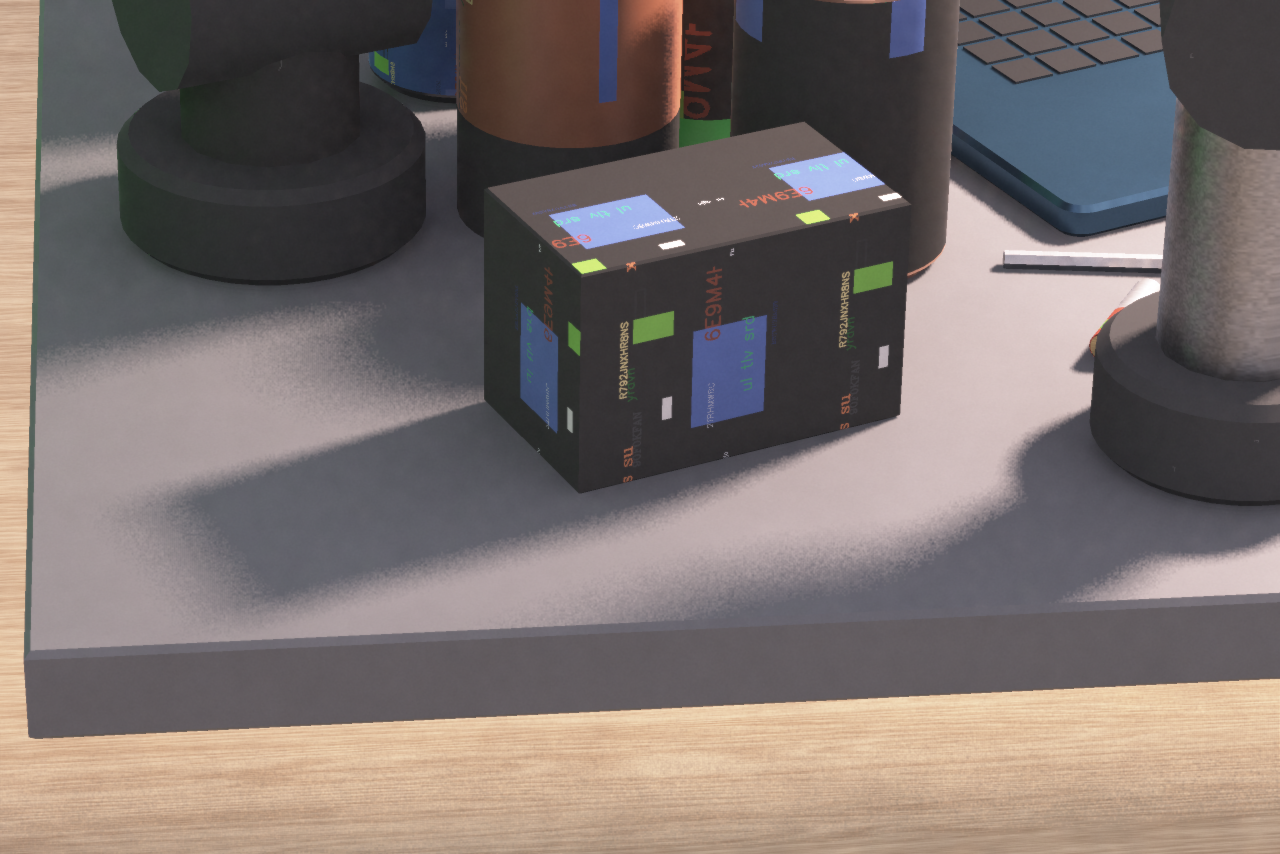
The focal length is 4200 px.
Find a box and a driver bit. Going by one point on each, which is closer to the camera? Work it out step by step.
Box: pixel (694, 304), depth ≈ 126.1 cm
Driver bit: pixel (1082, 261), depth ≈ 140.8 cm
Compare the depths: 126.1 < 140.8
Closer to the camera: box
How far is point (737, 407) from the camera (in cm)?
128.7
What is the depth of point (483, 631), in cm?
120.4
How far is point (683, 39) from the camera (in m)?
1.46
